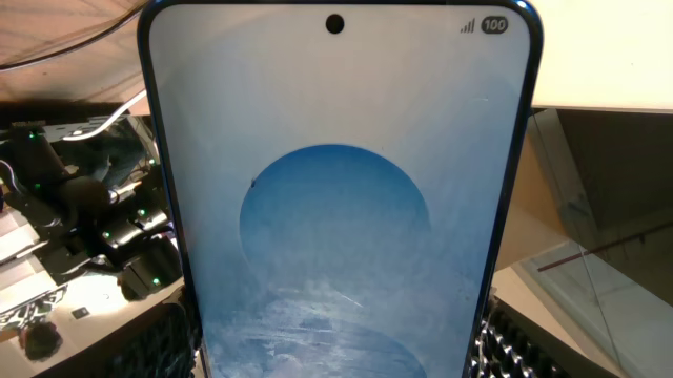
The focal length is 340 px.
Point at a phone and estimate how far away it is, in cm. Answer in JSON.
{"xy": [340, 108], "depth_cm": 7.0}
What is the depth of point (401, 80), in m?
0.067
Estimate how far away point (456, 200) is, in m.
0.076
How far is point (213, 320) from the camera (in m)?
0.092
